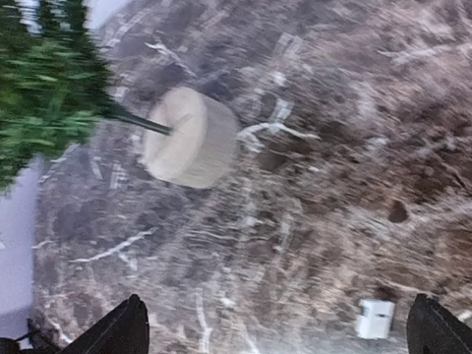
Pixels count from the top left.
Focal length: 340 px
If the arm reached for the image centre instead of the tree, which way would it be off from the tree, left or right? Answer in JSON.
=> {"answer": "right"}
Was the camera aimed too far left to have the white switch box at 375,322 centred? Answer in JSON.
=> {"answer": "yes"}
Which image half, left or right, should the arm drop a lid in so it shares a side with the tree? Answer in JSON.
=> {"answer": "left"}
